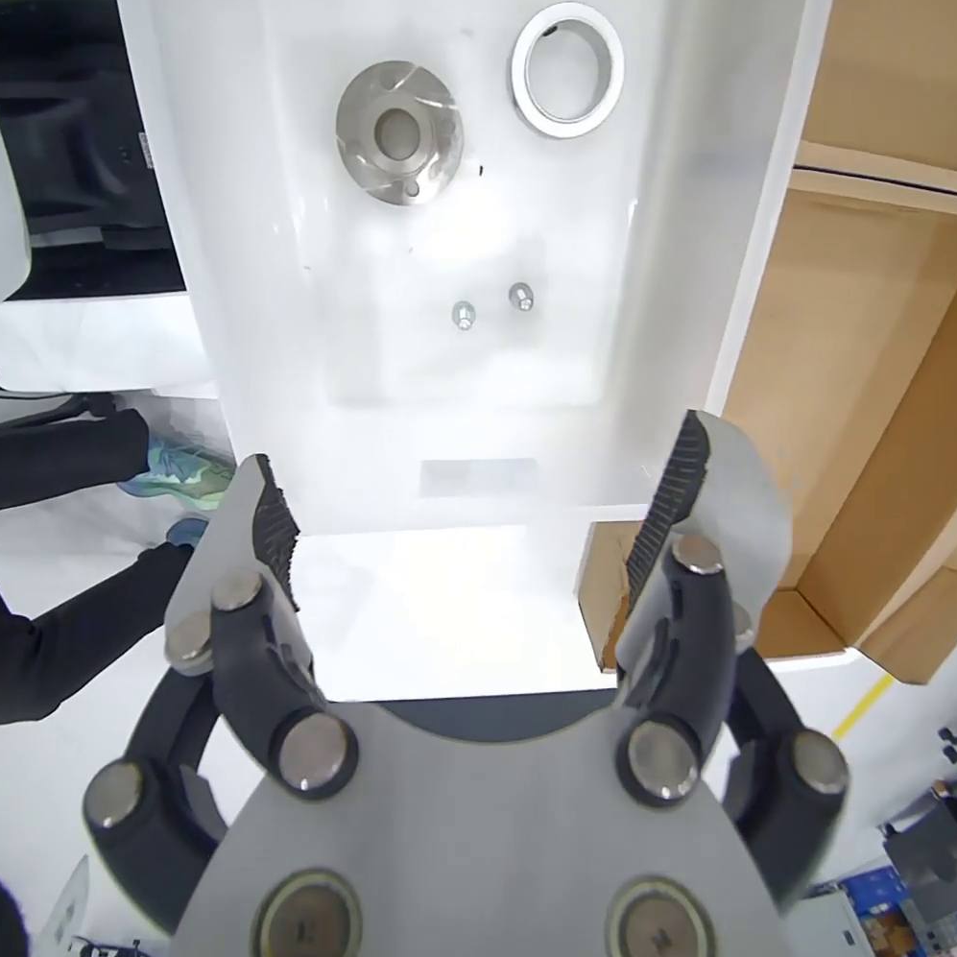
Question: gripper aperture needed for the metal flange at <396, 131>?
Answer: The estimated width of the metal flange at <396, 131> is 2.2 inches.

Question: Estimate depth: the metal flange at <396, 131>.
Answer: Judging by eye, the metal flange at <396, 131> is 7.5 inches from the camera.

